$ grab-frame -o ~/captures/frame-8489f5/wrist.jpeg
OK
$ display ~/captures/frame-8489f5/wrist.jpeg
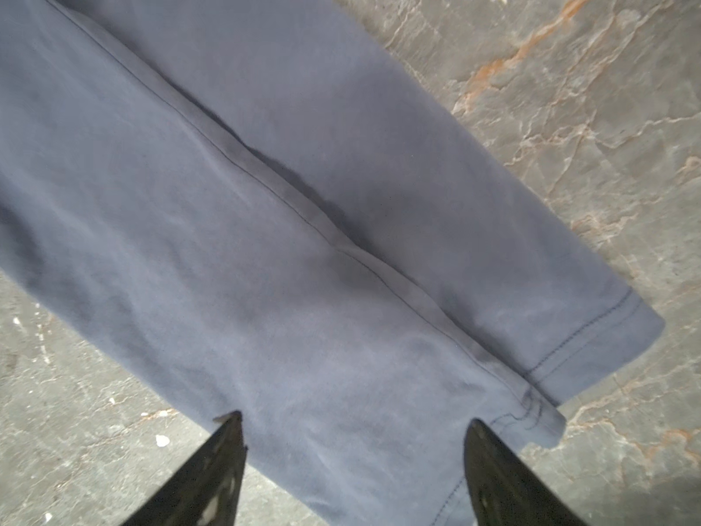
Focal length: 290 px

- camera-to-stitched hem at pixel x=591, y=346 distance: 0.153 m
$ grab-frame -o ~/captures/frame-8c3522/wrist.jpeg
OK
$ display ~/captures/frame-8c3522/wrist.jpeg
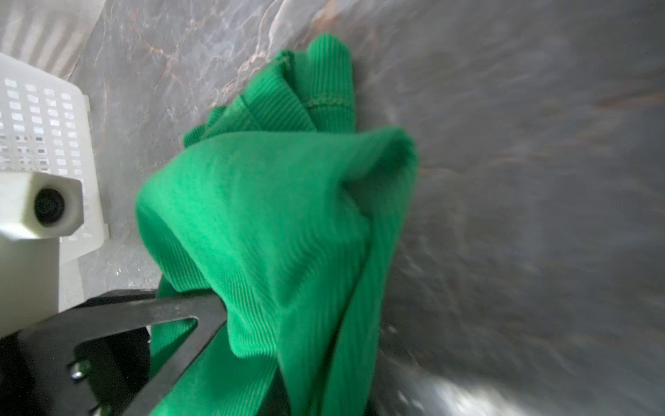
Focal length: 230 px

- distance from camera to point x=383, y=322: 0.098 m
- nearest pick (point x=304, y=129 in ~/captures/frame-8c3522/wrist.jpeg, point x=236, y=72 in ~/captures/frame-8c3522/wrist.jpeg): point x=304, y=129 in ~/captures/frame-8c3522/wrist.jpeg
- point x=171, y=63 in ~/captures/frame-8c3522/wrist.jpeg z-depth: 0.172 m
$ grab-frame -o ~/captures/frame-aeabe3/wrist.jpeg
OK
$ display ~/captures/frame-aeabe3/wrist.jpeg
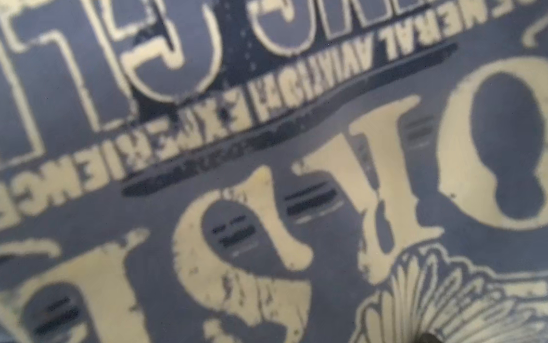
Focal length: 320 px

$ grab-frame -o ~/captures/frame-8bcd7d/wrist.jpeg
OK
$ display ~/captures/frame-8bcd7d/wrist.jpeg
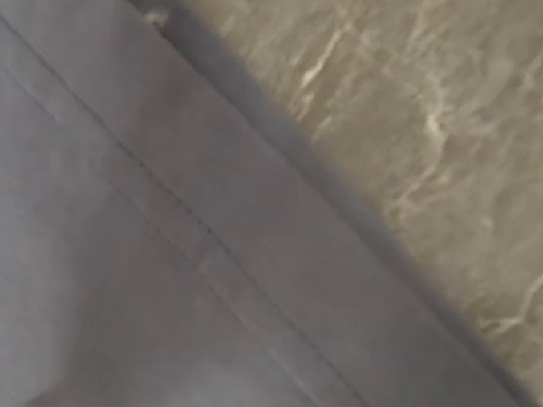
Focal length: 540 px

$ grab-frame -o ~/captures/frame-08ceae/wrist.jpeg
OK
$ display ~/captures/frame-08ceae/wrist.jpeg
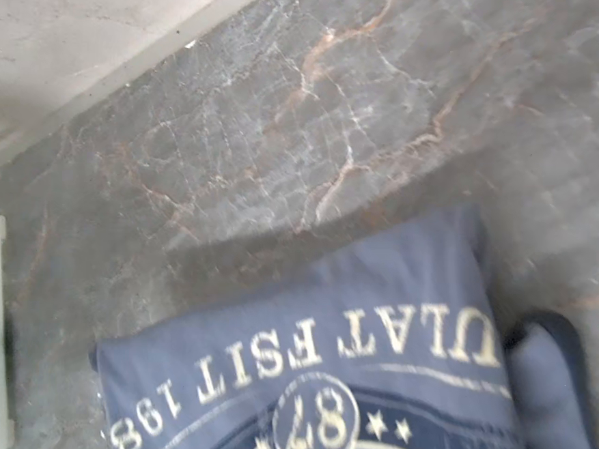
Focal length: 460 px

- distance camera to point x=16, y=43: 0.369 m
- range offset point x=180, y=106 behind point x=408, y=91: 0.105 m
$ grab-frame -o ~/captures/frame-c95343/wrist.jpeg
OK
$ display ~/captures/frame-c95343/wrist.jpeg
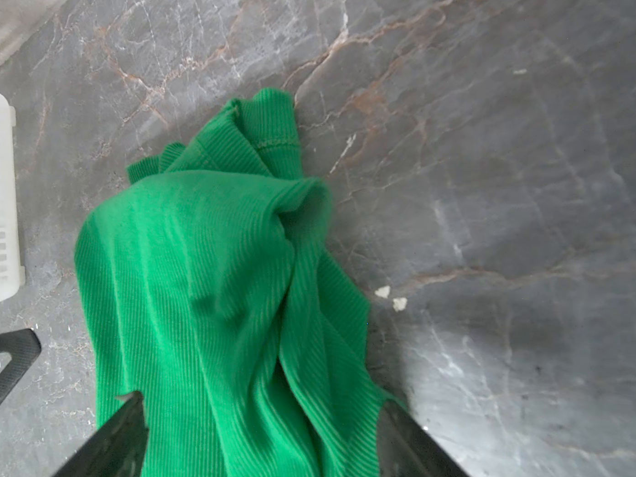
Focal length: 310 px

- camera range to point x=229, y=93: 0.156 m
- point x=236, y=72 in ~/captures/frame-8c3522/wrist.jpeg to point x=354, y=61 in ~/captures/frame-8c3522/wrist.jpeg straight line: 0.075 m
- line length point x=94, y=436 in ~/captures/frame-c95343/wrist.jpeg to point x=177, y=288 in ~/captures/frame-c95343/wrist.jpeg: 0.060 m
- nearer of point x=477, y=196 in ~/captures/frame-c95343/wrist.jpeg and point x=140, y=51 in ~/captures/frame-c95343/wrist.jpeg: point x=477, y=196 in ~/captures/frame-c95343/wrist.jpeg
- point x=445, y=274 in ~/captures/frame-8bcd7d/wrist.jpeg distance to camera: 0.087 m
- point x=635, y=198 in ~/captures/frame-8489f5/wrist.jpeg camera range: 0.142 m
